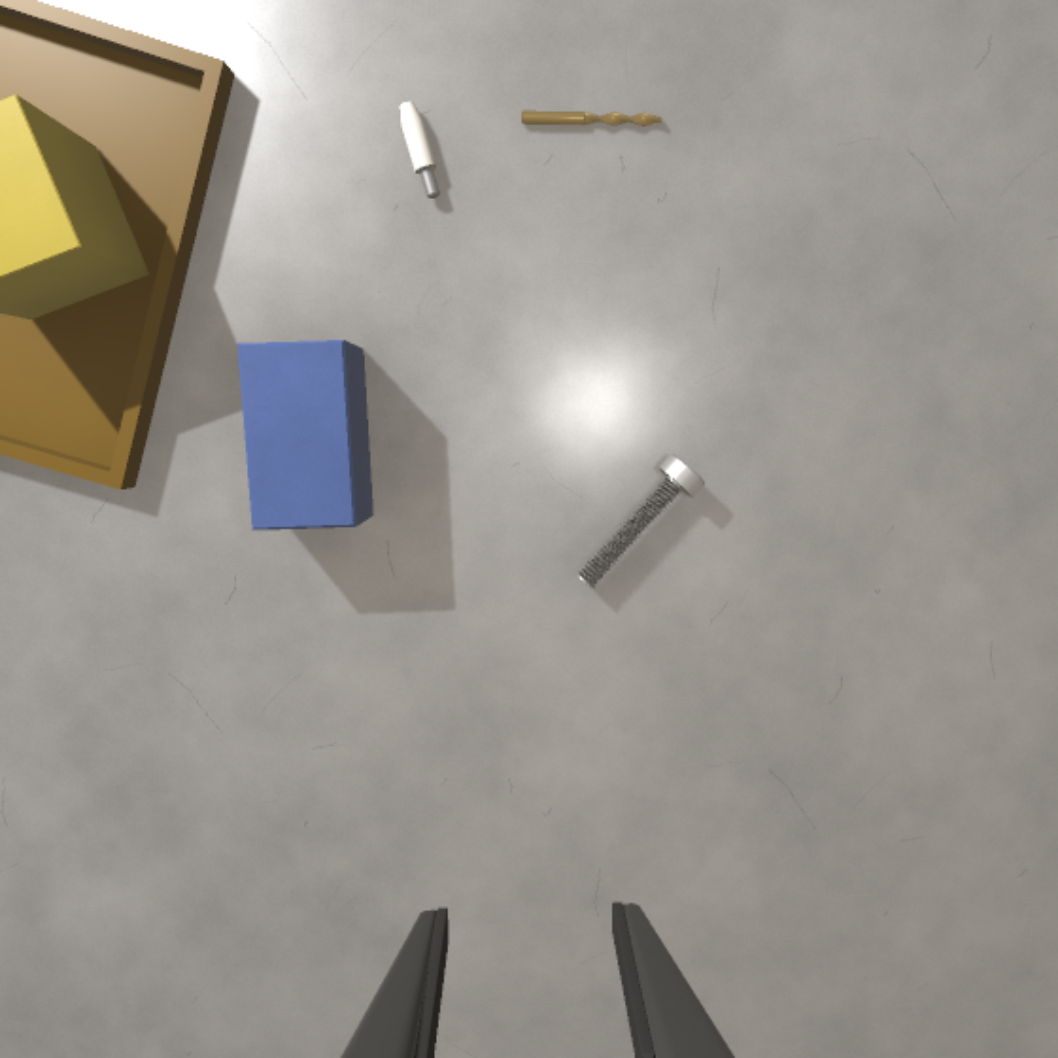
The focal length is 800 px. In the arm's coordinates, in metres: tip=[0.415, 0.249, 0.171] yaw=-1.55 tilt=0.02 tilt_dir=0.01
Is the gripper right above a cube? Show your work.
Cube: at (57, 218)
Spot straight below the gripper: (521, 595)
Offset right in the picture ≈ -0.154 m
Offset up in the picture ≈ 0.148 m
Picture right, in the arm's axes = (cos(yaw), sin(yaw)) = (cos(-1.55), sin(-1.55)) = (0.021, -1.000)
Picture up, in the arm's axes = (-sin(yaw), cos(yaw)) = (1.000, 0.021)
Move = offset right × picture right + offset up × picture up = -0.154 × (0.021, -1.000) + 0.148 × (1.000, 0.021) = (0.145, 0.157) m
Target = tip + move = (0.415, 0.249) + (0.145, 0.157) = (0.560, 0.406) m
Distance to move = √(0.145² + 0.157²) = 0.214 m
Lined up (within 0.02 m)? 0.214 ≥ 0.02, so no
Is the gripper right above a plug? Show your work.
Plug: at (420, 148)
Spot straight below the gripper: (521, 595)
Offset right in the picture ≈ -0.034 m
Offset up in the picture ≈ 0.183 m
Picture right, in the arm's axes = (cos(yaw), sin(yaw)) = (cos(-1.55), sin(-1.55)) = (0.021, -1.000)
Picture up, in the arm's axes = (-sin(yaw), cos(yaw)) = (1.000, 0.021)
Move = offset right × picture right + offset up × picture up = -0.034 × (0.021, -1.000) + 0.183 × (1.000, 0.021) = (0.182, 0.038) m
Target = tip + move = (0.415, 0.249) + (0.182, 0.038) = (0.597, 0.287) m
Distance to move = √(0.182² + 0.038²) = 0.186 m
Lined up (within 0.02 m)? 0.186 ≥ 0.02, so no
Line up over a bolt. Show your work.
Bolt: at (643, 516)
Spot straight below the gripper: (521, 595)
Offset right in the picture ≈ 0.052 m
Offset up in the picture ≈ 0.035 m
Picture right, in the arm's axes = (cos(yaw), sin(yaw)) = (cos(-1.55), sin(-1.55)) = (0.021, -1.000)
Picture up, in the arm's axes = (-sin(yaw), cos(yaw)) = (1.000, 0.021)
Move = offset right × picture right + offset up × picture up = 0.052 × (0.021, -1.000) + 0.035 × (1.000, 0.021) = (0.036, -0.051) m
Target = tip + move = (0.415, 0.249) + (0.036, -0.051) = (0.451, 0.198) m
Distance to move = √(0.036² + (-0.051)²) = 0.062 m
Lined up before moving (within 0.02 m)? 0.062 ≥ 0.02, so no
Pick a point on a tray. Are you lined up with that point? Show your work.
Tray: at (159, 182)
Spot straight below the gripper: (521, 595)
Offset right in the picture ≈ -0.140 m
Offset up in the picture ≈ 0.175 m
Picture right, in the arm's axes = (cos(yaw), sin(yaw)) = (cos(-1.55), sin(-1.55)) = (0.021, -1.000)
Picture up, in the arm's axes = (-sin(yaw), cos(yaw)) = (1.000, 0.021)
Move = offset right × picture right + offset up × picture up = -0.140 × (0.021, -1.000) + 0.175 × (1.000, 0.021) = (0.172, 0.144) m
Target = tip + move = (0.415, 0.249) + (0.172, 0.144) = (0.587, 0.393) m
Distance to move = √(0.172² + 0.144²) = 0.224 m
Lined up (within 0.02 m)? 0.224 ≥ 0.02, so no
